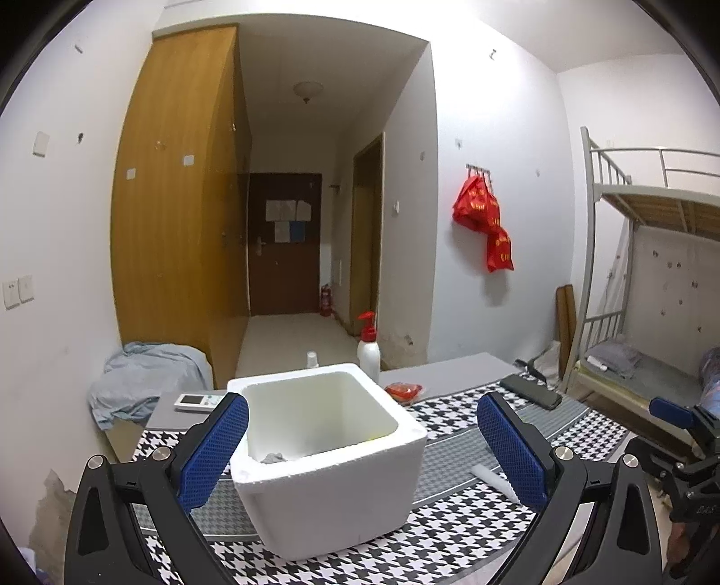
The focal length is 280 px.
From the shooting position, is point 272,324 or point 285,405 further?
point 272,324

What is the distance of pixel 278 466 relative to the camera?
7.33 inches

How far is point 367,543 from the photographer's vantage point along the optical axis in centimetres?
24.6

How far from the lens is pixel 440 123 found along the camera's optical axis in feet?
4.32

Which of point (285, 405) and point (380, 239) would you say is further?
point (380, 239)

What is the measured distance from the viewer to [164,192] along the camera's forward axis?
1.06 metres

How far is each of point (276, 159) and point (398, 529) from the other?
416.1cm

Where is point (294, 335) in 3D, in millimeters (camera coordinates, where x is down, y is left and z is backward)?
(253, 783, -3162)

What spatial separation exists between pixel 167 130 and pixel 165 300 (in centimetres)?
93.9

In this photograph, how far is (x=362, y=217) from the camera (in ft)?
9.34

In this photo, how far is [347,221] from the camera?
10.229ft

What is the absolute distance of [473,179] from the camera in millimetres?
1420

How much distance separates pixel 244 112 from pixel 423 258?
7.567 ft

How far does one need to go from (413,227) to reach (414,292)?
1.423 ft

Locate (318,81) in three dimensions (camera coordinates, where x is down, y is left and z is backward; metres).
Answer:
(-2.065, 0.391, -1.806)

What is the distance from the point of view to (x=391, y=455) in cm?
21.6

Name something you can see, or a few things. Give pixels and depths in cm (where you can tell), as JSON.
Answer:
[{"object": "grey cloth", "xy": [272, 457]}, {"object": "white foam box", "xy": [333, 468], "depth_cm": 19.3}]

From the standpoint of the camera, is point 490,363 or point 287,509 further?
point 490,363
